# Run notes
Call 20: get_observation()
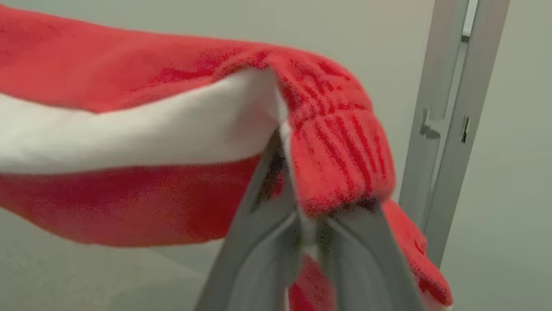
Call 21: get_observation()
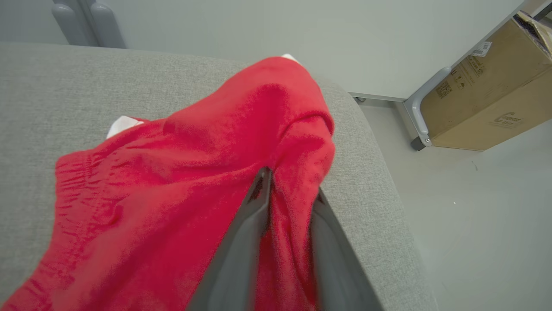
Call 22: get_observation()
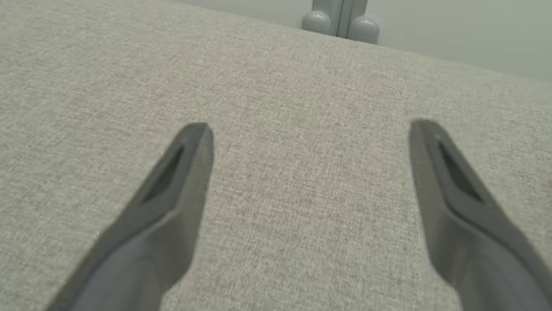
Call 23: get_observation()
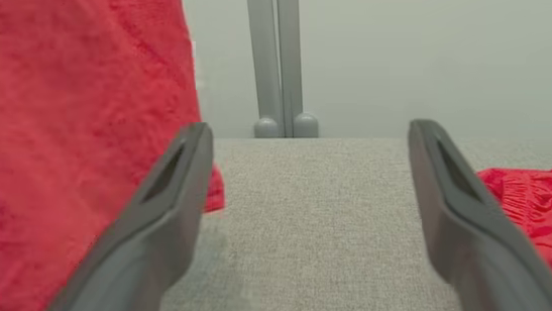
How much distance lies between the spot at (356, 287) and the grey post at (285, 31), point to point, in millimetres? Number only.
445

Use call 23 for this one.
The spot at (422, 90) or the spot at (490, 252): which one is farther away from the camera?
spot at (422, 90)

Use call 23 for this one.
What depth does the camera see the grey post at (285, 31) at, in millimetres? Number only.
661

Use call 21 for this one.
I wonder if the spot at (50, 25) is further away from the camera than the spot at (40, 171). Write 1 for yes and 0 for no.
1

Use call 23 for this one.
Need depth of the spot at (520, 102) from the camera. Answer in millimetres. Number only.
670

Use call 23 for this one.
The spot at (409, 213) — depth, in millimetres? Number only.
342

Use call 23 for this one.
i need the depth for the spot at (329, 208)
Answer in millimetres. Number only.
350

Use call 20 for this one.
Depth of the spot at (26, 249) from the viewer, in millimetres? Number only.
490

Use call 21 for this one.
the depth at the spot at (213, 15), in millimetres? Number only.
441

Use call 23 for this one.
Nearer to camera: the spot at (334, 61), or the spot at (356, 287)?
spot at (356, 287)

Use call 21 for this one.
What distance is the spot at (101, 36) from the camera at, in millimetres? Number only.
434

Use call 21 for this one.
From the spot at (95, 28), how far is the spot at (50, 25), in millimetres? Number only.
81

